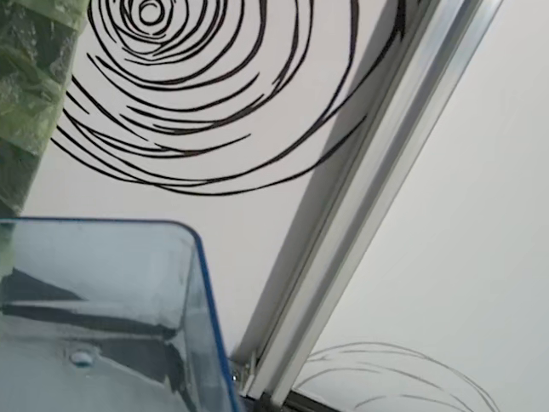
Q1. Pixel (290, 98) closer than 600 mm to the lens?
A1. yes

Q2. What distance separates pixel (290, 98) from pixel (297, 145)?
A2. 36 mm

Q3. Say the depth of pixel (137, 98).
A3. 440 mm

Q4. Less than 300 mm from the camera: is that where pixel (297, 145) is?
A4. no

